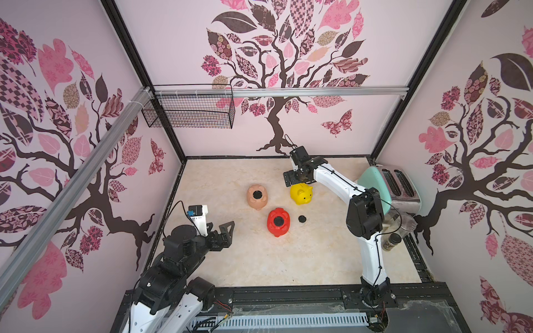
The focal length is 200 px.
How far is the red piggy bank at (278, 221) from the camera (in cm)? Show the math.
Real size ~ 10.4 cm
Opposite edges: (266, 221), (290, 221)
Apparent size = 290 - 266 = 24 px
Distance = focal length * real size / apparent size = 200 * 10.4 / 24 = 86.7 cm
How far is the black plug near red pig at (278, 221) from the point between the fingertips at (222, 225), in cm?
27.0
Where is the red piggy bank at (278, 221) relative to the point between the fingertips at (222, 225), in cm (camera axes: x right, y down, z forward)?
19.6, 2.6, 18.3
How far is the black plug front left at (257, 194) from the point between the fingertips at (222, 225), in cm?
29.7
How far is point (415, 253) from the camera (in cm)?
91.2
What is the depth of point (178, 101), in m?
0.947
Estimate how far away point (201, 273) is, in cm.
82.0
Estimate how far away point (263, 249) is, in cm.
88.4
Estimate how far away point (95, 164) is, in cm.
60.8
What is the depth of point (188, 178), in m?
1.137
